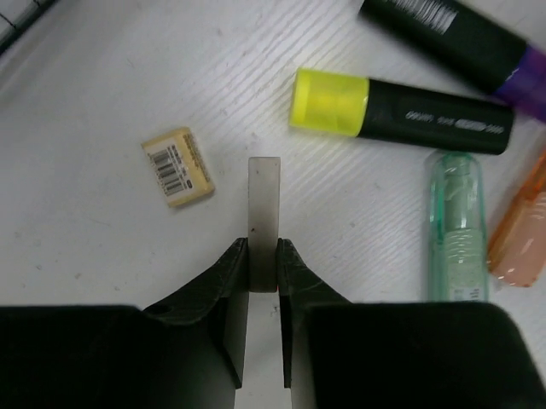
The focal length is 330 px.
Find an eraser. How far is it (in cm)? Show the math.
Location: (177, 167)
Endpoints: (164, 135), (193, 200)
Size in the image = sqrt((193 - 164)^2 + (200 - 135)^2) = 71 px
Physical size: about 3.2 cm
Depth = focal length * physical size / size in the image = 330 * 3.2 / 71 = 14.9 cm
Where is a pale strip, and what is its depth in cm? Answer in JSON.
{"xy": [264, 200], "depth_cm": 13.0}
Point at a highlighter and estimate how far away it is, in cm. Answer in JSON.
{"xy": [401, 115], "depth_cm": 14.9}
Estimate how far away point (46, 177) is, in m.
0.165
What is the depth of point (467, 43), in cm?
14.6
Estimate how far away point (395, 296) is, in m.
0.178
